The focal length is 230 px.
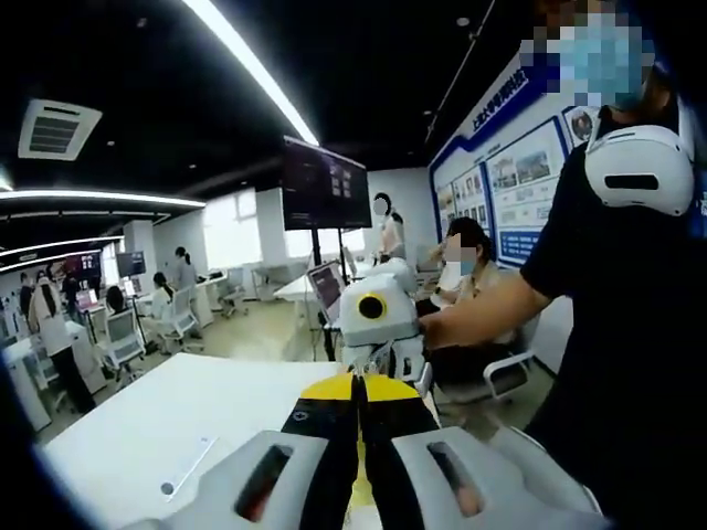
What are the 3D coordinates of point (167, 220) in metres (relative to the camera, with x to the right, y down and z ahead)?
(-5.164, -1.221, 4.707)

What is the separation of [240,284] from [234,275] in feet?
0.72

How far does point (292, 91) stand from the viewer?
76.66 inches

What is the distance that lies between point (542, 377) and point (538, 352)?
0.828 feet

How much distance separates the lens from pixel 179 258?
2.77 m

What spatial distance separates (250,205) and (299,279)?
299.6cm

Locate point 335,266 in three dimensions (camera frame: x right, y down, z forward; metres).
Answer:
(-0.114, 0.007, 1.192)

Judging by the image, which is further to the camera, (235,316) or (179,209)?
(179,209)

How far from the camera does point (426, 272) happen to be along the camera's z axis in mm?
4008

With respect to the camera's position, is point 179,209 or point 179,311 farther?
point 179,209

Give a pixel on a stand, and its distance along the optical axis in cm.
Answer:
(316,245), 106.6 cm

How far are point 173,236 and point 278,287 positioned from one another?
11.138 feet

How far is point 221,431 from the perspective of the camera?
0.43m

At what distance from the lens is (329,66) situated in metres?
1.64

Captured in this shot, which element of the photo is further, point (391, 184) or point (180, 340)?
point (391, 184)

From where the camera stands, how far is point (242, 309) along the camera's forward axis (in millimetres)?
4273

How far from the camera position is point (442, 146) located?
3311 millimetres

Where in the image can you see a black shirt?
(619, 331)

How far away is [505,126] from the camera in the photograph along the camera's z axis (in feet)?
4.84
